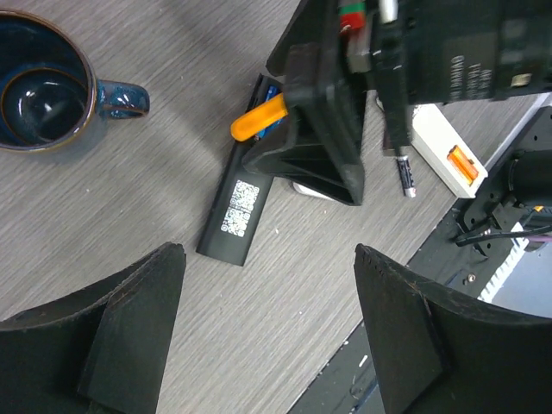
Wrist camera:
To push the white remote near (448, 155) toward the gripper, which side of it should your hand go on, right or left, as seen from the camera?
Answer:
right
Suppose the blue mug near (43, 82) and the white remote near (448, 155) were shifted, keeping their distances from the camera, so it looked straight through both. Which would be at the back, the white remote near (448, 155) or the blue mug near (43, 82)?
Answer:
the white remote
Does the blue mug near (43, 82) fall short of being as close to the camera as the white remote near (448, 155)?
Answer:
no
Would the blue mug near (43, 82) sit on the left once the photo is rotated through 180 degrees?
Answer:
no
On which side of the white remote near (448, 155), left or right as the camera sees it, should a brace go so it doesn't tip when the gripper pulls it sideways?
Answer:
left
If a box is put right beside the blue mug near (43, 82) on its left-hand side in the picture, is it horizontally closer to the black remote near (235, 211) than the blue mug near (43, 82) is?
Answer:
no
